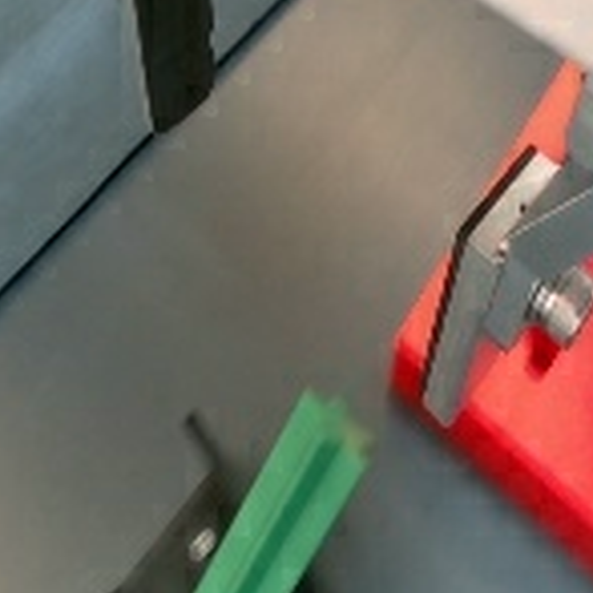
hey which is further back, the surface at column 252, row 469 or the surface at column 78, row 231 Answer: the surface at column 78, row 231
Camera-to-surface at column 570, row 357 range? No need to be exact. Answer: 318 mm
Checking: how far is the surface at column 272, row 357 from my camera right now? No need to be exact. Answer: 383 mm
